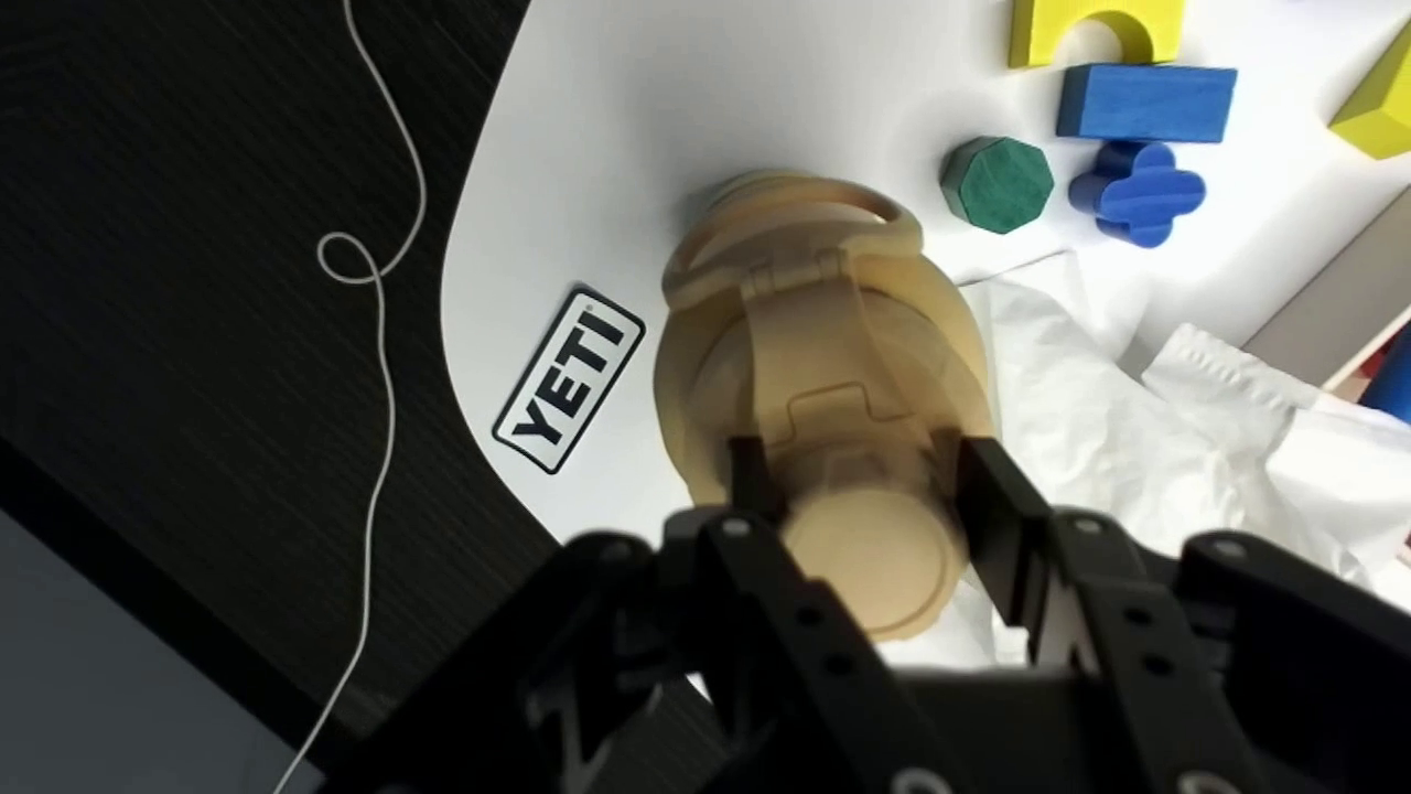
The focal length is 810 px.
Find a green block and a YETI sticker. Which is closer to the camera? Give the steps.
Green block: at (997, 178), depth ≈ 34.5 cm
YETI sticker: at (575, 367), depth ≈ 43.2 cm
Depths: 34.5 < 43.2
Closer: green block
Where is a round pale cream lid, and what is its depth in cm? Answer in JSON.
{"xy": [874, 542], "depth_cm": 15.6}
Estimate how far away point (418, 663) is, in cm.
156.9
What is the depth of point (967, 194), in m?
0.348
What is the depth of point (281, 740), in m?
1.507
